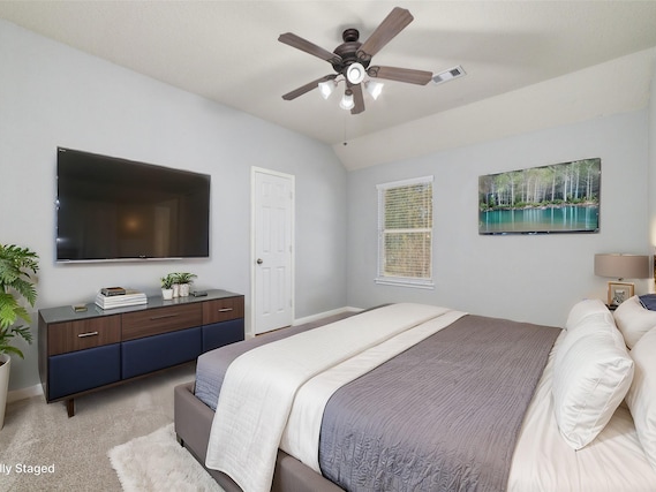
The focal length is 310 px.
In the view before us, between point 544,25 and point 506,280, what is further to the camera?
point 506,280

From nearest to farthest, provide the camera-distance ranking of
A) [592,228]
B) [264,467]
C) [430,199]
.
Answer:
[264,467]
[592,228]
[430,199]

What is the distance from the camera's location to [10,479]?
153 centimetres

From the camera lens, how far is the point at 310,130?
4396 millimetres

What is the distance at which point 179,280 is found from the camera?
2.95 metres

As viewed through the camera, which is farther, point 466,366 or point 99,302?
point 99,302

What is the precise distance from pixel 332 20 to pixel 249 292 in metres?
2.91

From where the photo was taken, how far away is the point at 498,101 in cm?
348

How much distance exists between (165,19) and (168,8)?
0.41 feet

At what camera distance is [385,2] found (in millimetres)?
2090

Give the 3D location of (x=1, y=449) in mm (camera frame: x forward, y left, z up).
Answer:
(1724, 1882, -1176)

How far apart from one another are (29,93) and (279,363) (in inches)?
111

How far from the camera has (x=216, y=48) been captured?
2.55m

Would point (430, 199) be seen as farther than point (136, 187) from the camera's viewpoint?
Yes

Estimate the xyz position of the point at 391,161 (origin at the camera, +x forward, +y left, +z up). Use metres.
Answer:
(4.84, -0.98, 1.31)

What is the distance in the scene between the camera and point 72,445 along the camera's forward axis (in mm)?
1795

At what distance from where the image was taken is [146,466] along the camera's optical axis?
1.65 meters

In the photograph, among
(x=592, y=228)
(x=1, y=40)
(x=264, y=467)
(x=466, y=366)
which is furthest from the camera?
(x=592, y=228)

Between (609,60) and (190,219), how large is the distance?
4.16 meters

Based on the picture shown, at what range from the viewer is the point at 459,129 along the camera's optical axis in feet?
13.0

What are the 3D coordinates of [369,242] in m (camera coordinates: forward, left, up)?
(5.12, -0.68, 0.06)

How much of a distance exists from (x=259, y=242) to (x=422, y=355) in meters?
2.77

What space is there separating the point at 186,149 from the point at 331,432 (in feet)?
10.2
